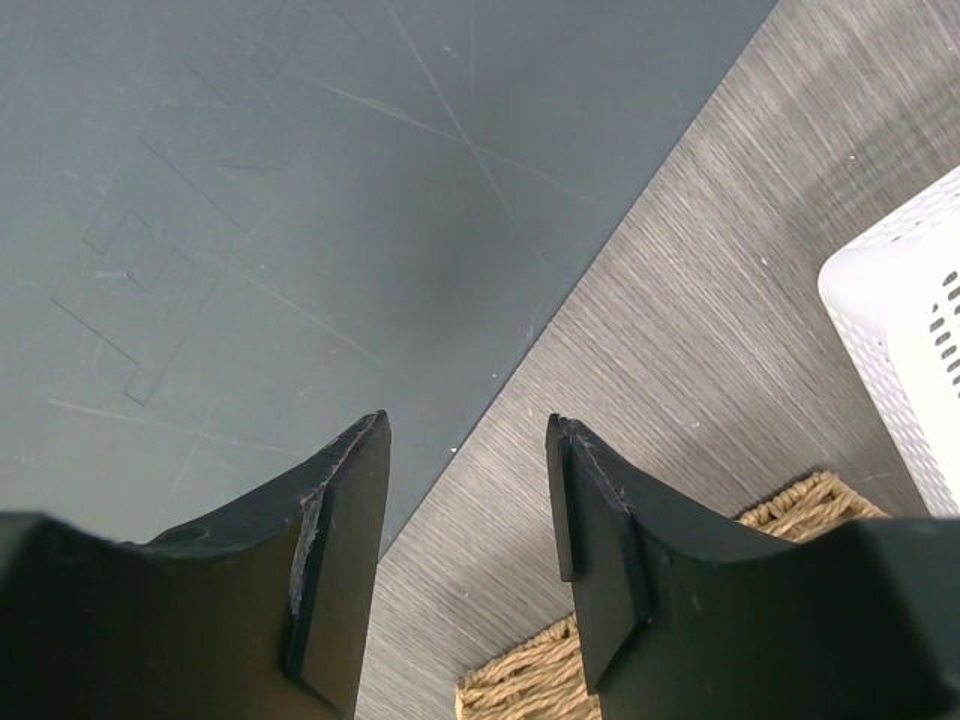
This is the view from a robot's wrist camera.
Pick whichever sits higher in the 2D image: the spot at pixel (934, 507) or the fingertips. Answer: The fingertips
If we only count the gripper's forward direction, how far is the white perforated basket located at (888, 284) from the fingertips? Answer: 69 mm
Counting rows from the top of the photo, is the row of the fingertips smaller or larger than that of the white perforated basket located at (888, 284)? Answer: Larger
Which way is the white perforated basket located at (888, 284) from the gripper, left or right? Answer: Right
